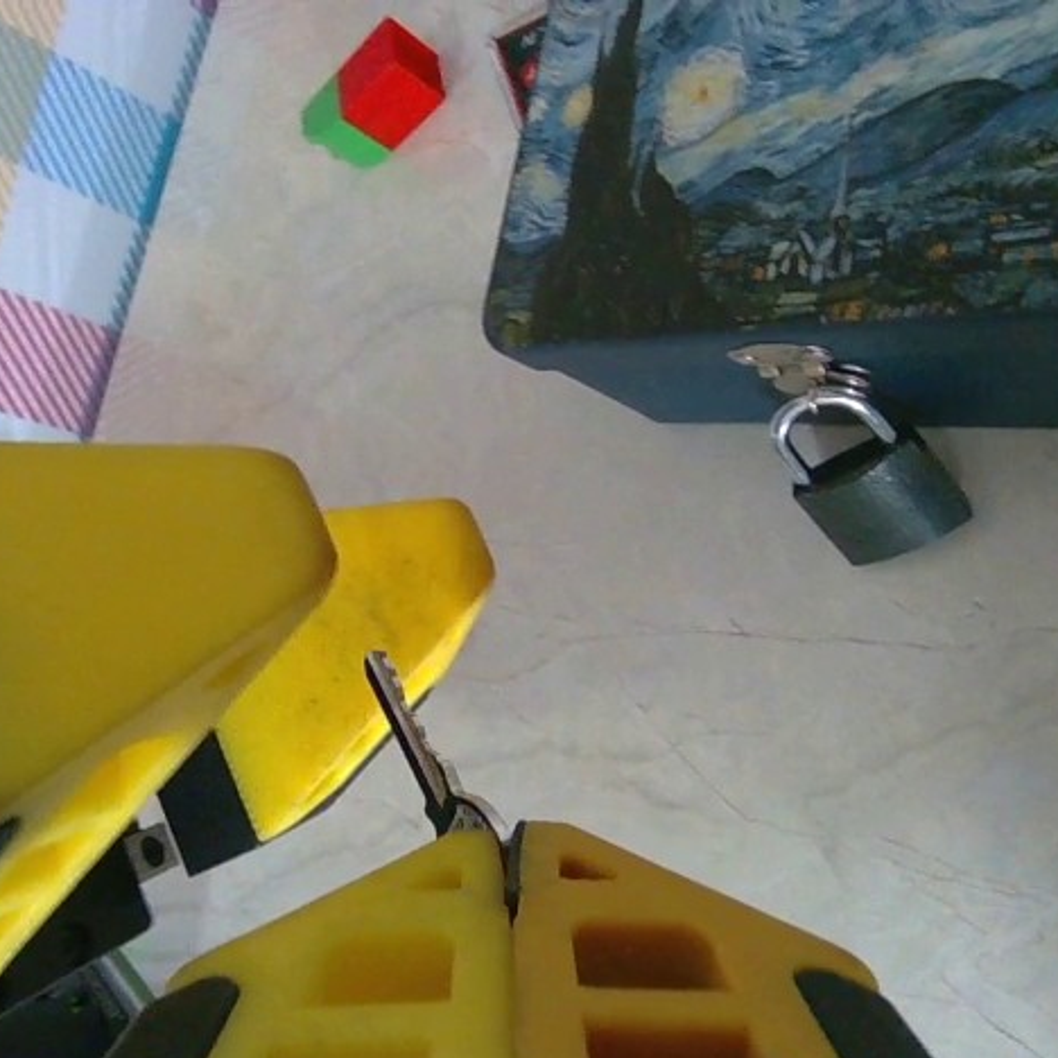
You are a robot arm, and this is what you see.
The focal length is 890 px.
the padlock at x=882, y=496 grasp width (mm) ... 31
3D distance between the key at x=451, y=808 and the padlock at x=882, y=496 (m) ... 0.145
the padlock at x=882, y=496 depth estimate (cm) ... 21.0
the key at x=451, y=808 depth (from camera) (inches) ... 4.4
